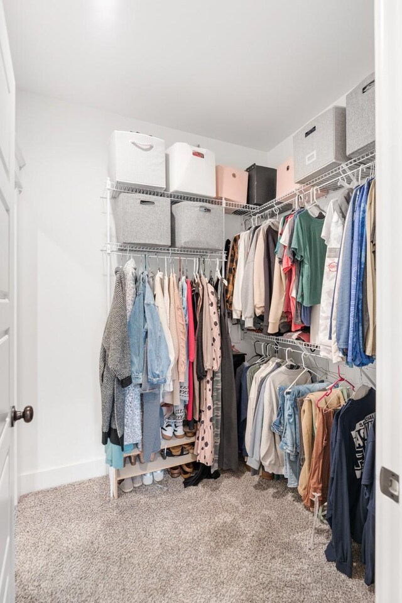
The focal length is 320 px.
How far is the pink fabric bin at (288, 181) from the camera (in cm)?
241.4
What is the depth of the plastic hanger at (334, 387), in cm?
194.3
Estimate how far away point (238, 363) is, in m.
2.75
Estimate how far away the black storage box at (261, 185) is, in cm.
267.8
